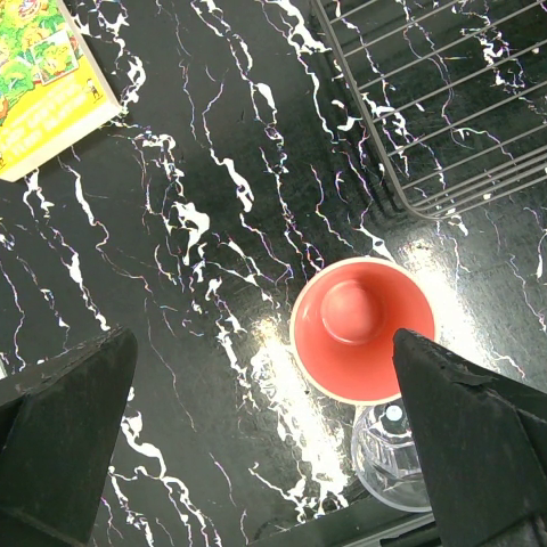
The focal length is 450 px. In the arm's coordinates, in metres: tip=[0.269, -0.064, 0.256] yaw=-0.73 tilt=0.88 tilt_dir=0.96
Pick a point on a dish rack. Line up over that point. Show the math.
Dish rack: at (483, 99)
Going straight down, the gripper lands at: (295, 312)
Error right in the picture ≈ 0.146 m
Error up in the picture ≈ 0.174 m
Picture right, in the arm's axes = (cos(yaw), sin(yaw)) = (cos(-0.73), sin(-0.73)) = (0.745, -0.667)
Picture up, in the arm's axes = (-sin(yaw), cos(yaw)) = (0.667, 0.745)
Move = error right * picture right + error up * picture up = 0.146 * (0.745, -0.667) + 0.174 * (0.667, 0.745) = (0.225, 0.032) m
New position = tip + move = (0.269, -0.064) + (0.225, 0.032) = (0.494, -0.032) m
Distance to move = sqrt(0.225^2 + 0.032^2) = 0.227 m
Lined up before moving (within 0.02 m)? 0.227 >= 0.02, so no
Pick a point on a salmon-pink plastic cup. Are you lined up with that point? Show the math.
Salmon-pink plastic cup: at (350, 312)
Going straight down, the gripper lands at: (295, 312)
Error right in the picture ≈ 0.038 m
Error up in the picture ≈ -0.008 m
Picture right, in the arm's axes = (cos(yaw), sin(yaw)) = (cos(-0.73), sin(-0.73)) = (0.745, -0.667)
Picture up, in the arm's axes = (-sin(yaw), cos(yaw)) = (0.667, 0.745)
Move = error right * picture right + error up * picture up = 0.038 * (0.745, -0.667) + (-0.008) * (0.667, 0.745) = (0.023, -0.031) m
New position = tip + move = (0.269, -0.064) + (0.023, -0.031) = (0.292, -0.095) m
Distance to move = sqrt(0.023^2 + (-0.031)^2) = 0.039 m
Lined up (within 0.02 m)? 0.039 >= 0.02, so no
